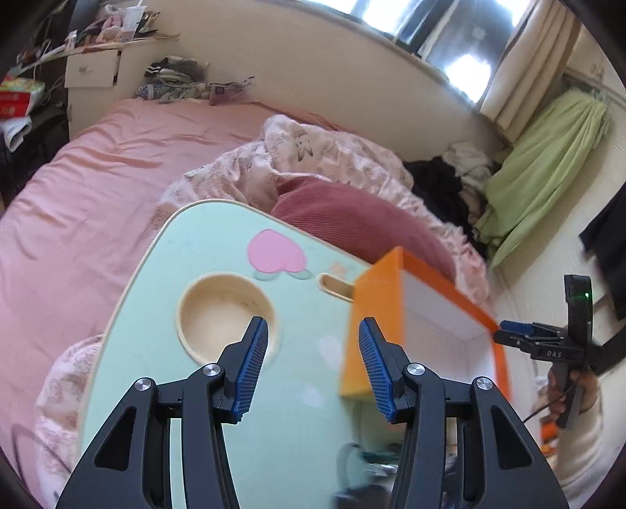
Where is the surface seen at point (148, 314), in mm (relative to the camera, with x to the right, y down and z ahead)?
(-138, 43, 169)

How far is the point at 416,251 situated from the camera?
1.112ft

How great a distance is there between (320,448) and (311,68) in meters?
1.267

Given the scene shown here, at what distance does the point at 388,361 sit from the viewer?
8.0cm

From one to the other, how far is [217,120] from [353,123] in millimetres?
658

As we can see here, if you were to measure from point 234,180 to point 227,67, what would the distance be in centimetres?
86.3

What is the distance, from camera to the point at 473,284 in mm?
611

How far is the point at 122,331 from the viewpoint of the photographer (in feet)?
0.493

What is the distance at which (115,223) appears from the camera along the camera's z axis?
0.386 metres

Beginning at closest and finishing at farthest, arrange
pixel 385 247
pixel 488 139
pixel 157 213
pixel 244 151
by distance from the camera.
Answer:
pixel 385 247
pixel 157 213
pixel 244 151
pixel 488 139

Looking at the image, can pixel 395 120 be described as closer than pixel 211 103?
No

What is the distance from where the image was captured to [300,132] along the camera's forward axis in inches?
21.23

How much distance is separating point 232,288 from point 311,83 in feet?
3.669

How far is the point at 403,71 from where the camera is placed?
2.651 ft

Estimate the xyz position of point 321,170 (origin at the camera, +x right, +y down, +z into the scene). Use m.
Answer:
(0.026, -0.237, 0.576)

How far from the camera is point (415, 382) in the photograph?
0.218 ft

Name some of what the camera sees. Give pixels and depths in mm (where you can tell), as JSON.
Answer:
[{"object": "empty orange box", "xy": [376, 298]}, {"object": "mint-green lap table", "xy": [157, 313], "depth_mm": 174}]

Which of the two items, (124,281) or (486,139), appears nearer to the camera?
(124,281)
